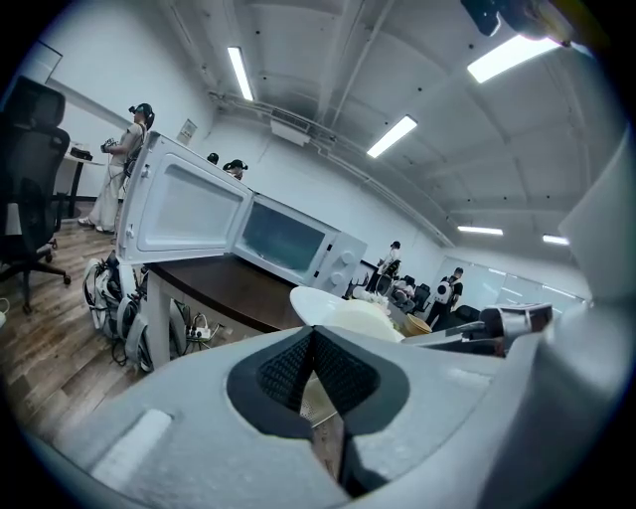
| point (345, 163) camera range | 3.24 m |
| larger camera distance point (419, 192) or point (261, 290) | point (419, 192) |
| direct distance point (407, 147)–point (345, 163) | 1.50 m |
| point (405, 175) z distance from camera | 3.30 m |
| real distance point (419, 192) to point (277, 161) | 3.76 m |
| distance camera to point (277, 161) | 3.34 m |
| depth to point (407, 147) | 2.64 m |
